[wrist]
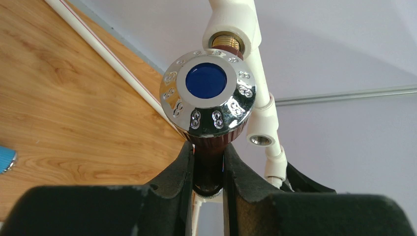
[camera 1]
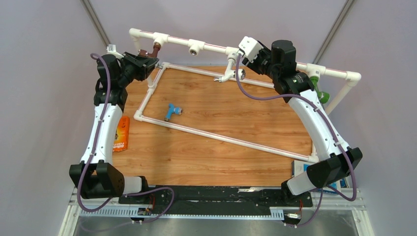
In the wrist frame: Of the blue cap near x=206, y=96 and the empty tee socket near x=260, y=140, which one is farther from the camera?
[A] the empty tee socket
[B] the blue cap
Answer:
A
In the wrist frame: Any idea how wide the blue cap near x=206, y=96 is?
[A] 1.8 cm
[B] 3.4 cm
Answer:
A
